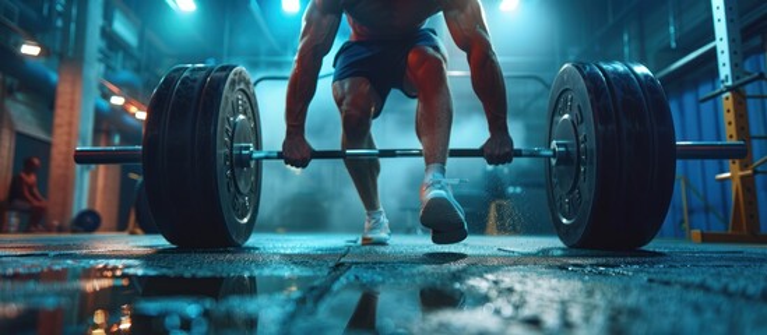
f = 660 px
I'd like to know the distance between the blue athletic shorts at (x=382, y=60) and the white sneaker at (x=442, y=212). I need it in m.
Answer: My estimate is 0.73 meters.
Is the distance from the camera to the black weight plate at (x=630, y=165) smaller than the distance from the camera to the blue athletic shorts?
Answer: yep
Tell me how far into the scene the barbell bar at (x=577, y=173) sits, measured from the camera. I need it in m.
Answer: Depth: 1.97 meters.
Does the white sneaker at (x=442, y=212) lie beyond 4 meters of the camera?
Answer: nope
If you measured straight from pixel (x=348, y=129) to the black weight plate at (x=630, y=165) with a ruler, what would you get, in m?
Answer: ~1.01 meters
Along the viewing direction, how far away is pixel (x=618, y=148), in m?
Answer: Estimated at 1.77 meters.
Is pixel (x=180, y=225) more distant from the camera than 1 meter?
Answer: yep
